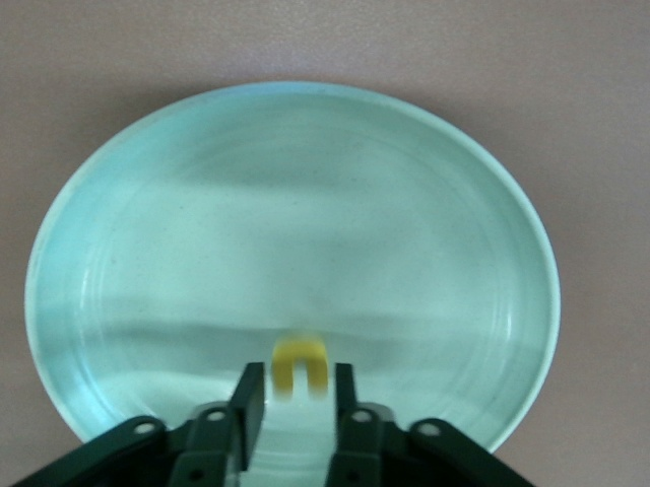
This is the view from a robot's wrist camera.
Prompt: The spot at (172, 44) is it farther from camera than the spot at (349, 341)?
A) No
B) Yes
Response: A

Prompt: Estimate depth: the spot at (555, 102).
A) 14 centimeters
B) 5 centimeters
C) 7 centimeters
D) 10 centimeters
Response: A

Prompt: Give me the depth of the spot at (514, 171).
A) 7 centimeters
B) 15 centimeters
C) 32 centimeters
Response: B

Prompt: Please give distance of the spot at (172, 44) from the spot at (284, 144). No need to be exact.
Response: 5 centimeters

